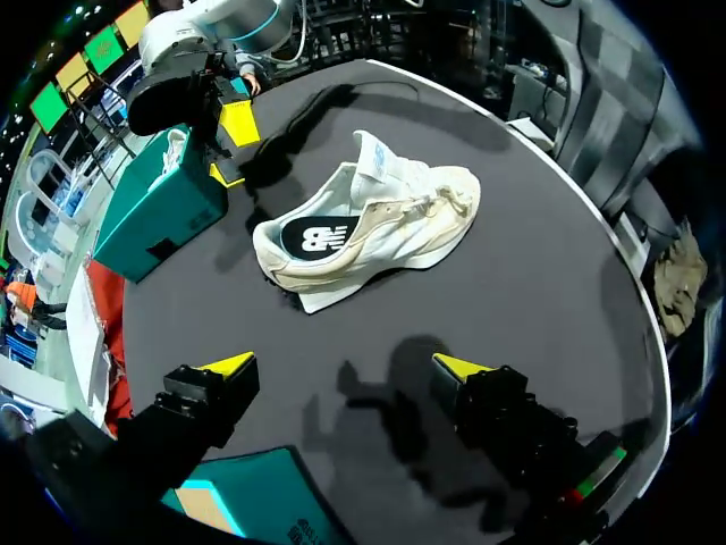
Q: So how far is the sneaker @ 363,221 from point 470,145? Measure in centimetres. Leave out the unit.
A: 33.3
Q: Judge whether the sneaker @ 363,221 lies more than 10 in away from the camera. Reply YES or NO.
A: NO
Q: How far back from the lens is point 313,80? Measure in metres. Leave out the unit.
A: 0.645
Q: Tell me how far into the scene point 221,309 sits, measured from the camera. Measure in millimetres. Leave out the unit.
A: 314
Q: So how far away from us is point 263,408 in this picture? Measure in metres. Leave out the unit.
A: 0.248
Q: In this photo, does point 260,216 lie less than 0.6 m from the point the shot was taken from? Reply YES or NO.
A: YES
